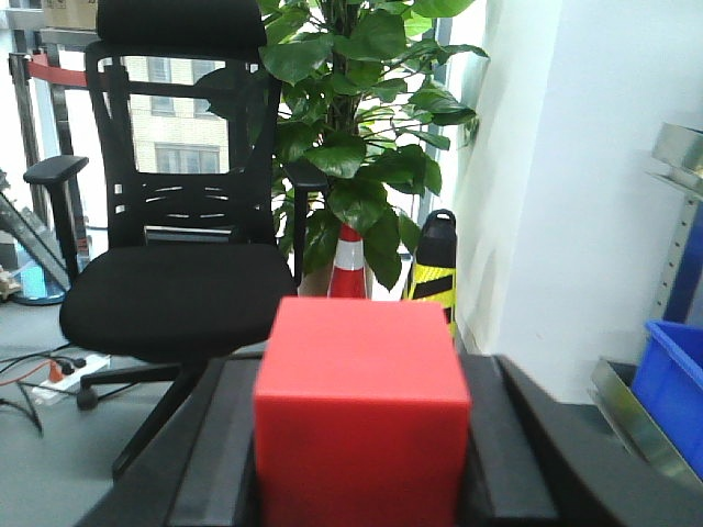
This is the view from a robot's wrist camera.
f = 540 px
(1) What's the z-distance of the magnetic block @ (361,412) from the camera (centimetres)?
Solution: 7.4 centimetres
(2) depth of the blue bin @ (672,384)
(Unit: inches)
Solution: 40.7 inches
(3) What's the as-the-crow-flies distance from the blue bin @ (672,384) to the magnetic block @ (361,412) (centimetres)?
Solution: 115.9 centimetres
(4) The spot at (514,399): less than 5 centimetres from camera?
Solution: no
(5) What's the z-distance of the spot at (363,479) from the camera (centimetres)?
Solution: 7.9 centimetres
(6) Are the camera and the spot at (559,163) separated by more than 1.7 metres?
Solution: no
